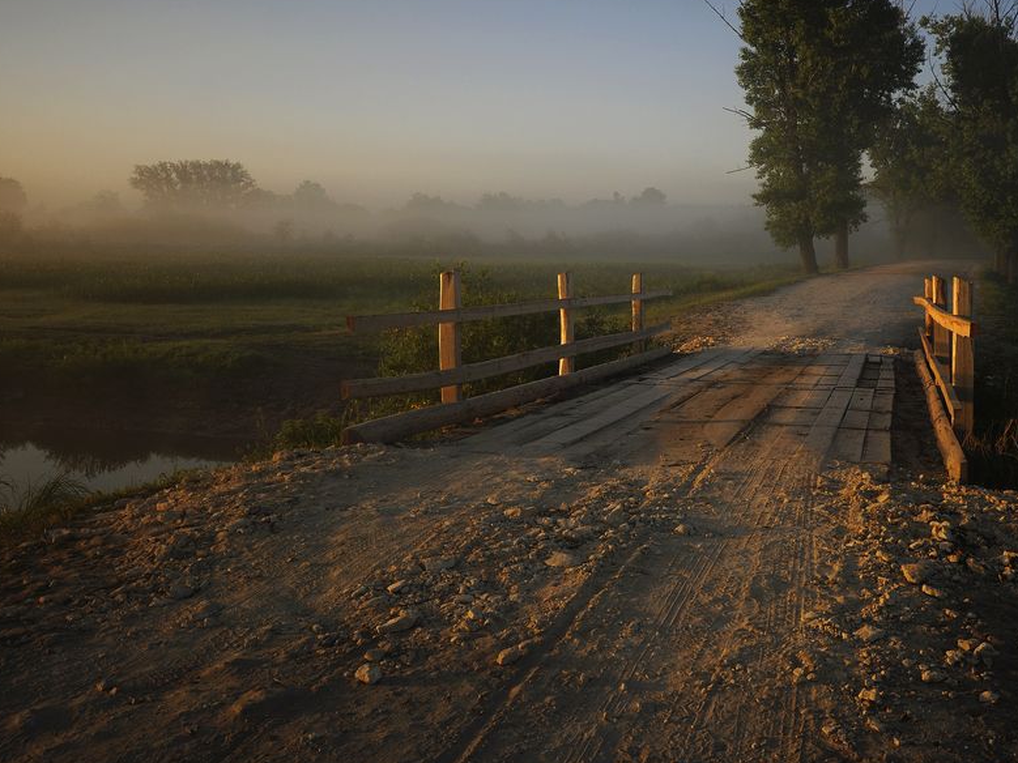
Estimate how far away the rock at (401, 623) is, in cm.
343.9
